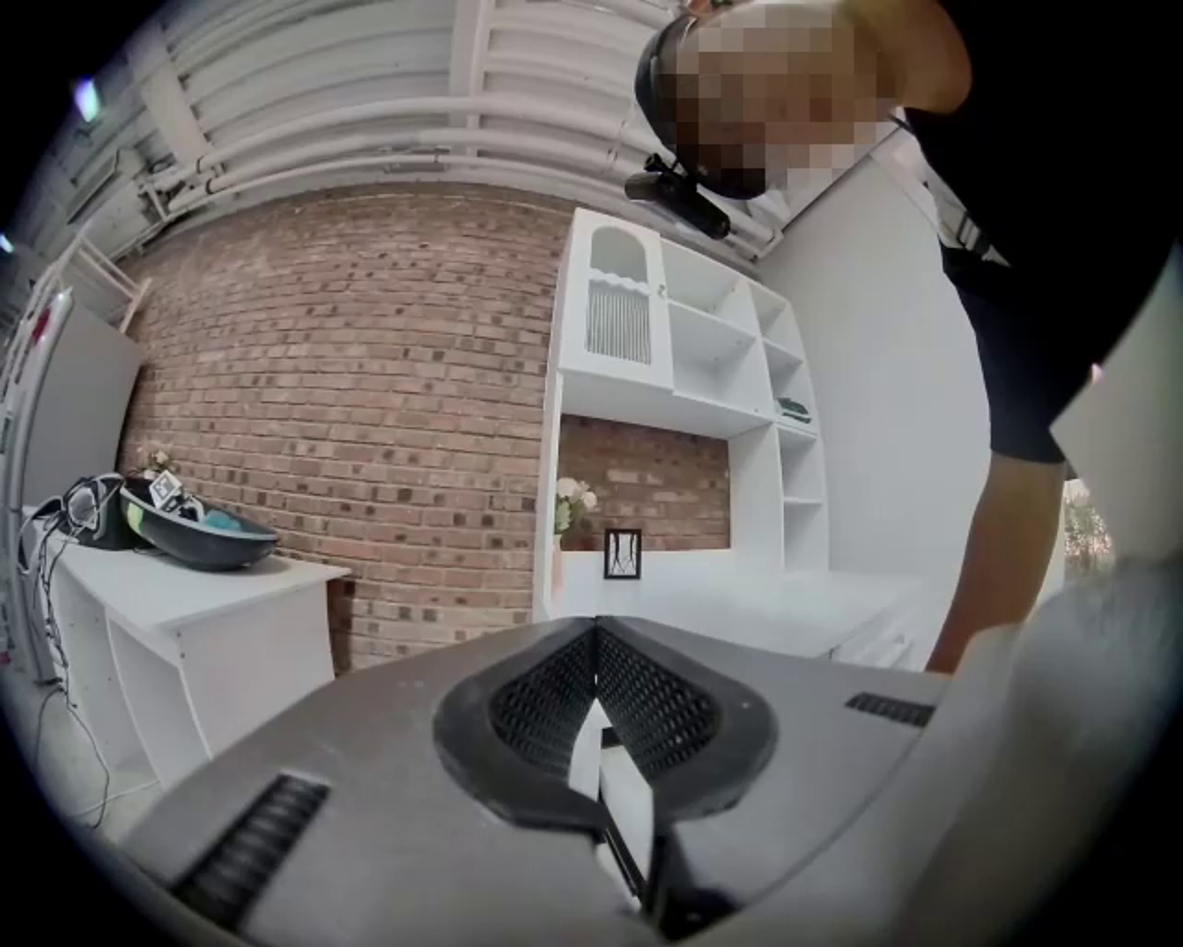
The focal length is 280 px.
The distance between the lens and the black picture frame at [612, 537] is 84.8 centimetres.
